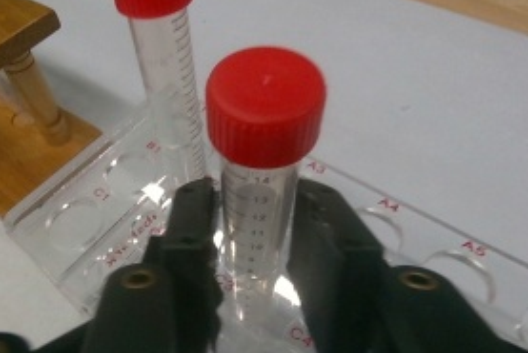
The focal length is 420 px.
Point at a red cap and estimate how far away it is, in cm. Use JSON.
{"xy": [265, 90], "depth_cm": 5.6}
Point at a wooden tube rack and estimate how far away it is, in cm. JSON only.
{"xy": [23, 142], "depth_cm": 22.4}
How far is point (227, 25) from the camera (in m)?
0.302
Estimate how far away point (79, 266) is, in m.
0.119
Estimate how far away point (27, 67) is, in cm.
18.3
